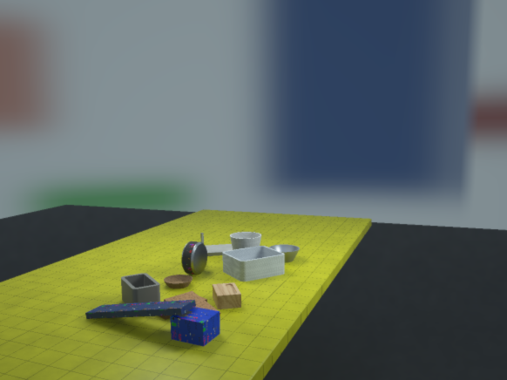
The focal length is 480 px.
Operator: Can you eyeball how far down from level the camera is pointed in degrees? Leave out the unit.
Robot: 7
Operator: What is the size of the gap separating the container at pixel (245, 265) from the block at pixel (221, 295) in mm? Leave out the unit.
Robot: 99
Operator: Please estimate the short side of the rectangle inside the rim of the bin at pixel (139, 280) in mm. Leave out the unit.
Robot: 46
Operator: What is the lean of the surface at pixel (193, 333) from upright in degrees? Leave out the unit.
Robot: 0
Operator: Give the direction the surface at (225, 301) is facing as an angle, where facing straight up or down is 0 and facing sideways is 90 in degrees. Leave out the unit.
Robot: 90
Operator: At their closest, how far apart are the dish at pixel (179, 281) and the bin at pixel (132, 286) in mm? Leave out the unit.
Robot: 54
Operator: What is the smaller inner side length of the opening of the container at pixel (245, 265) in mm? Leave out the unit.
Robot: 103
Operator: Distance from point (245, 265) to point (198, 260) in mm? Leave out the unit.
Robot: 130
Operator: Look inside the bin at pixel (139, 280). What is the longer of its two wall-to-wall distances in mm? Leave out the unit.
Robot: 86
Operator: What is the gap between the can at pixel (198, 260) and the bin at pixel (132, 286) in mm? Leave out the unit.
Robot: 140
